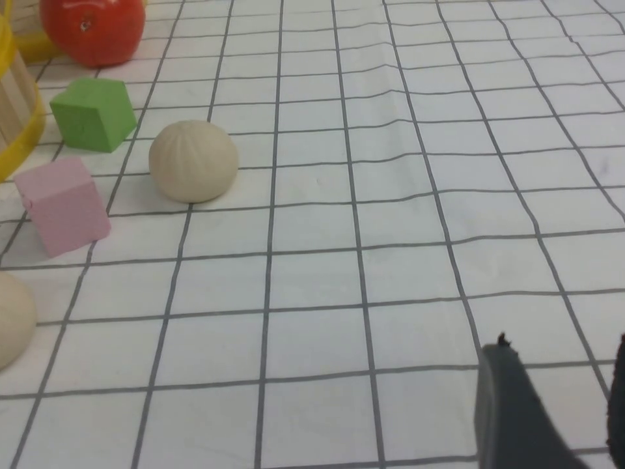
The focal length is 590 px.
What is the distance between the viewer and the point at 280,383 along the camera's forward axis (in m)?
0.255

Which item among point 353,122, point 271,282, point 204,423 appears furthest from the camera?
point 353,122

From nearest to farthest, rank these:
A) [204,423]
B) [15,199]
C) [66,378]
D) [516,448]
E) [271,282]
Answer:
[516,448]
[204,423]
[66,378]
[271,282]
[15,199]

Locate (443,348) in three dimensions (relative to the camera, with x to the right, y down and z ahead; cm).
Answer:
(5.9, 5.1, 26.2)

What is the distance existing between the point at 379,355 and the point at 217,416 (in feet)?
0.245

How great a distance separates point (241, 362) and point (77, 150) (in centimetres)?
21.8

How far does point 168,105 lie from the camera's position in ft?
1.444

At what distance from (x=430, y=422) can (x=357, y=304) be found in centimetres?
7.0

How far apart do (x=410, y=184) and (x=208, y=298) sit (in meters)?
0.140

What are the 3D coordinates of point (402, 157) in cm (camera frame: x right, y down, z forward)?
(5.7, -4.9, 37.3)

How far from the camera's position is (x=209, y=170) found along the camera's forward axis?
1.101 ft

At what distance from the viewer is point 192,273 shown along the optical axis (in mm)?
309

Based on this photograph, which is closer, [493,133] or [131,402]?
[131,402]

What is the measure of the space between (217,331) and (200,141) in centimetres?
11.3

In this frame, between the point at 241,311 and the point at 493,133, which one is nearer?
the point at 241,311

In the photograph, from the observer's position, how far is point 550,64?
44.9 centimetres

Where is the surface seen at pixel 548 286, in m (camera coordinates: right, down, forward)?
(0.115, 0.026, 0.285)

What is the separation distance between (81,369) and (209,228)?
0.335 feet

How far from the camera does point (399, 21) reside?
0.525 metres

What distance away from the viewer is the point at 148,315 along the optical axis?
29.0cm

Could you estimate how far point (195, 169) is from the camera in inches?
13.07

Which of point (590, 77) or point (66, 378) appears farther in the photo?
point (590, 77)

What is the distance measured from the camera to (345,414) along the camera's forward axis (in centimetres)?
24.2
